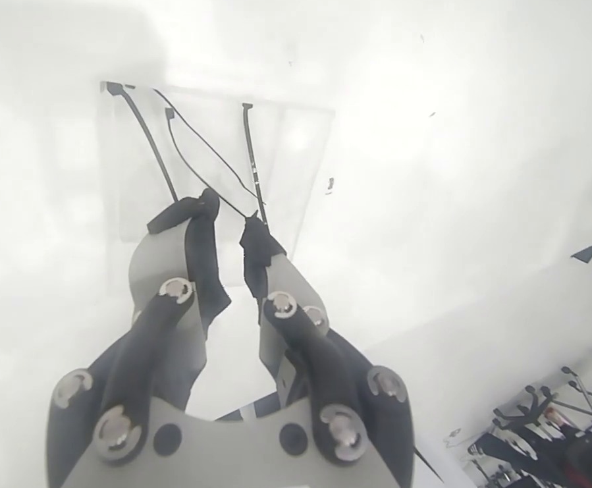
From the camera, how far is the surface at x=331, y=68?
160 millimetres
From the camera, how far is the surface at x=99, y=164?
129 millimetres
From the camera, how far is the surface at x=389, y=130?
198 millimetres
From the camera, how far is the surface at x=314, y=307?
97 millimetres
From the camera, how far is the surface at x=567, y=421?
3676 millimetres
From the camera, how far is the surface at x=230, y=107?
145 millimetres
